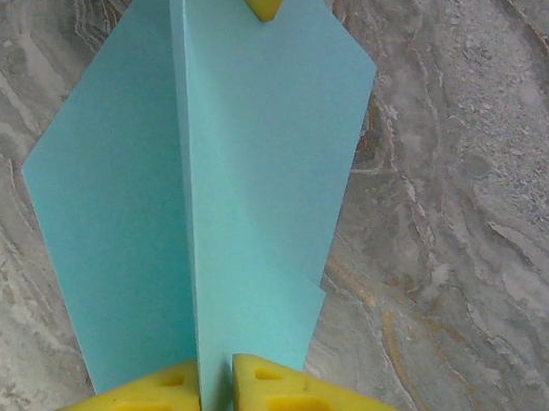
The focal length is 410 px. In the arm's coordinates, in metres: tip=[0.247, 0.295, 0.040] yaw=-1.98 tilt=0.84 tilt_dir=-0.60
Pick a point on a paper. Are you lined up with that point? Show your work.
Paper: pixel (198, 232)
Where the gripper would land if it went straight down: (221, 376)
Gap right in the image ~ -0.004 m
Gap up in the image ~ 0.039 m
Image right, in the arm's axes = (cos(yaw), sin(yaw)) = (cos(-1.98), sin(-1.98)) = (-0.398, -0.917)
Image up, in the arm's axes = (-sin(yaw), cos(yaw)) = (0.917, -0.398)
Move = gap right * image right + gap up * image up = -0.004 * (-0.398, -0.917) + 0.039 * (0.917, -0.398) = (0.037, -0.012) m
New position = tip + move = (0.247, 0.295) + (0.037, -0.012) = (0.284, 0.283) m
Length of the move = sqrt(0.037**2 + (-0.012)**2) = 0.039 m
Lined up (within 0.02 m)? 0.039 >= 0.02, so no
